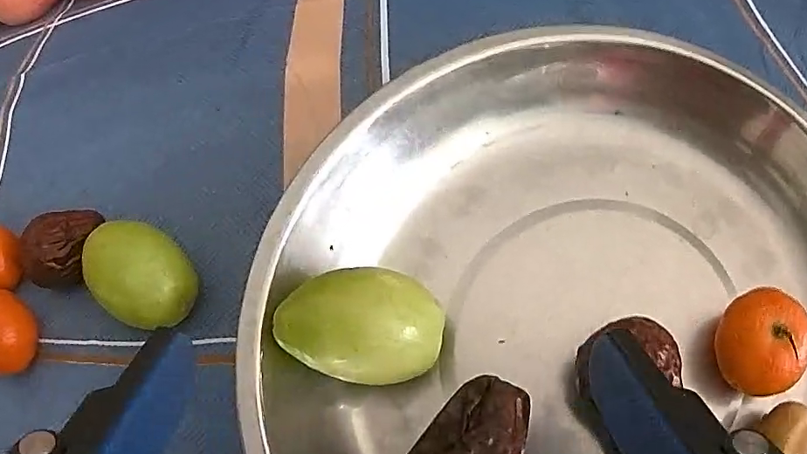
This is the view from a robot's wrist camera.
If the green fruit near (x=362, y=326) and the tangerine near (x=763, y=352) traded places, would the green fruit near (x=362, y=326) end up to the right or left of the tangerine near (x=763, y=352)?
right
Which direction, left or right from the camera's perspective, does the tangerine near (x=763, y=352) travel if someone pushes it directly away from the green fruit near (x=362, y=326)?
right
